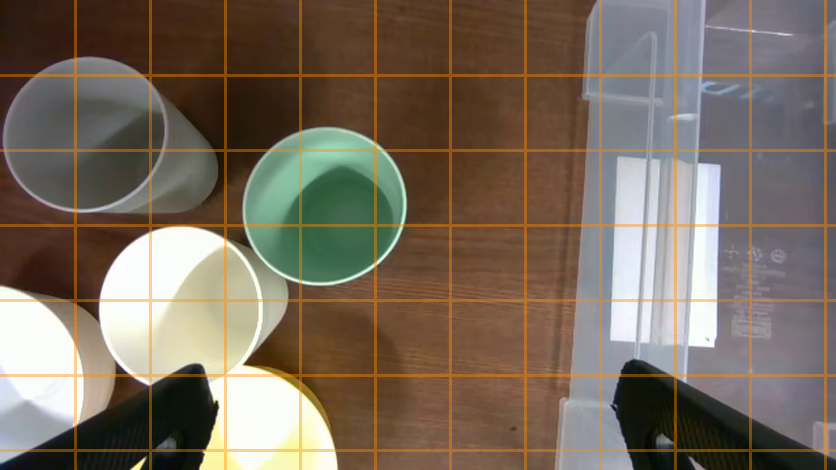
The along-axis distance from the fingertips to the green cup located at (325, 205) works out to 19.3 centimeters.
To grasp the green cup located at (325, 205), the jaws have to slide left.
